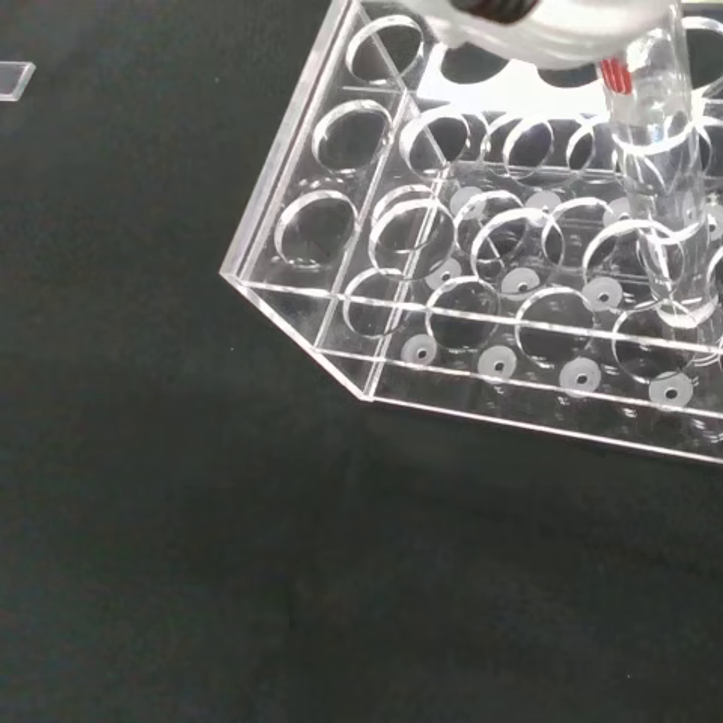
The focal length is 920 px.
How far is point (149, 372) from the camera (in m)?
0.290
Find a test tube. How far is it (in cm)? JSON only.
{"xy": [643, 79], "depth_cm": 15.3}
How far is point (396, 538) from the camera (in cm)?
24.4
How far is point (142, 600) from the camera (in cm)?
25.8
